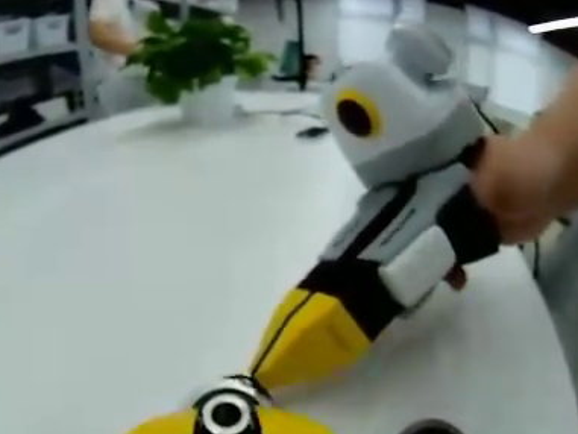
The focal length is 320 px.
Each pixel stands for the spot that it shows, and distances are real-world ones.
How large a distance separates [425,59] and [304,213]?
207mm

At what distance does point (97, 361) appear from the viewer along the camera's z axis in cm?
14.3

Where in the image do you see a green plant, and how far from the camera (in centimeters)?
(193, 50), 64.8 centimeters

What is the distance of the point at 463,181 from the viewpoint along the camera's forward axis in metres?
0.131

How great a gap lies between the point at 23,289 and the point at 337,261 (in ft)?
0.780

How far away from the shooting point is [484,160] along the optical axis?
0.485ft

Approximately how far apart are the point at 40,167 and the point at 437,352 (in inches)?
27.93

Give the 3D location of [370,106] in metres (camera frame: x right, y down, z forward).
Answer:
(0.043, -0.056, 0.156)

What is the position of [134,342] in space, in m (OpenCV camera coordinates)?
(-0.088, 0.072, 0.161)

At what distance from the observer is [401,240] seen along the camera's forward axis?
0.128m

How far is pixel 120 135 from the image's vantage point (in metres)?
0.716

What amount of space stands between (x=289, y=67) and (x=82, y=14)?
1.553 meters

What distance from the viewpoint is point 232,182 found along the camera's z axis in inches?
15.61

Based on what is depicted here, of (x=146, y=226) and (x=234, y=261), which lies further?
(x=146, y=226)

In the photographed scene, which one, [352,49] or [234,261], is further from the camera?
[352,49]

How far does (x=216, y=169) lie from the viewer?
0.447 metres

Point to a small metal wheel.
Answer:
(226, 416)

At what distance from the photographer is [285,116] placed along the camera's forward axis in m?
0.894

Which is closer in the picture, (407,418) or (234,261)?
(407,418)
